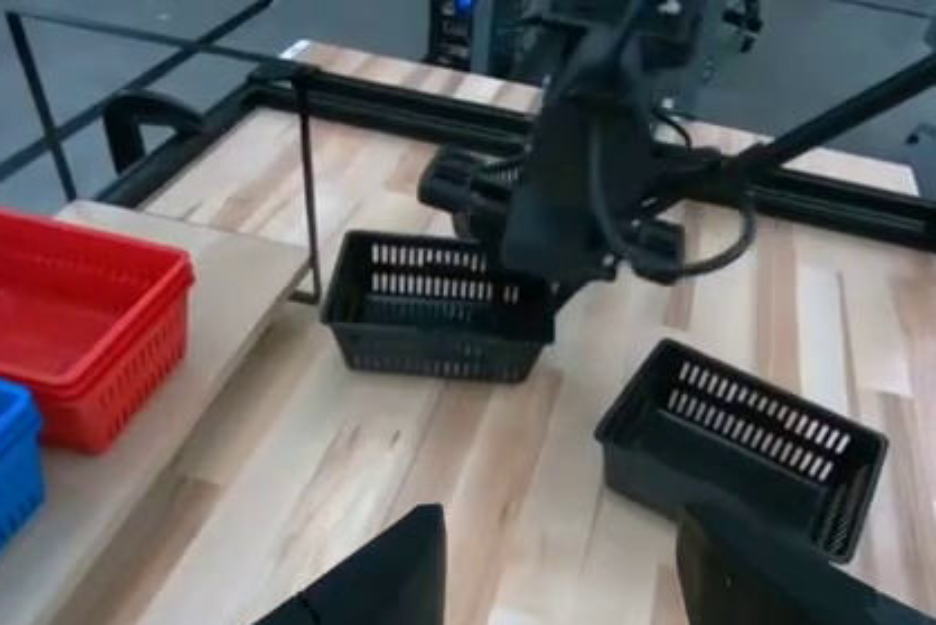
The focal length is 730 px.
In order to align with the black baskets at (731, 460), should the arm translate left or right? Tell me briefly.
Confirmed: right.
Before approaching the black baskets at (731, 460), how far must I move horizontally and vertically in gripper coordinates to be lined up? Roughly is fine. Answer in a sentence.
The gripper should go 15 cm to the right and 15 cm down.
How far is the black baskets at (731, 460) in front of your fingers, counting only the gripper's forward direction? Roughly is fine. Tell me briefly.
37 cm from the fingertips.
